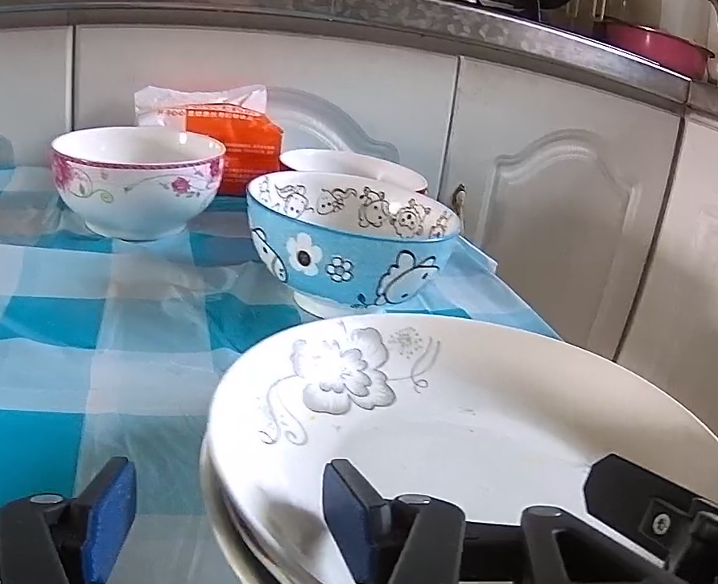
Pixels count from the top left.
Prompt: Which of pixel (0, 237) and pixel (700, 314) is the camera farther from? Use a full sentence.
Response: Seen from the camera, of pixel (0, 237) and pixel (700, 314) the further one is pixel (700, 314).

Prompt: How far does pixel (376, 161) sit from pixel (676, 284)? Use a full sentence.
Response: The vector from pixel (676, 284) to pixel (376, 161) has a length of 56.7 cm.

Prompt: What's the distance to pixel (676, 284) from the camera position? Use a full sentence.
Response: Relative to the camera, pixel (676, 284) sits at a depth of 80.3 cm.

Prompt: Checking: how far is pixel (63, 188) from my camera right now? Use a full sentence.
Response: The range from the camera to pixel (63, 188) is 35.4 cm.

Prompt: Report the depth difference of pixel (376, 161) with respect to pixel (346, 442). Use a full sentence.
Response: In this image, pixel (376, 161) is behind pixel (346, 442) by roughly 28.8 cm.

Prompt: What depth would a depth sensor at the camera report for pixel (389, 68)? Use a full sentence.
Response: Pixel (389, 68) lies at roughly 59.5 cm from the camera.

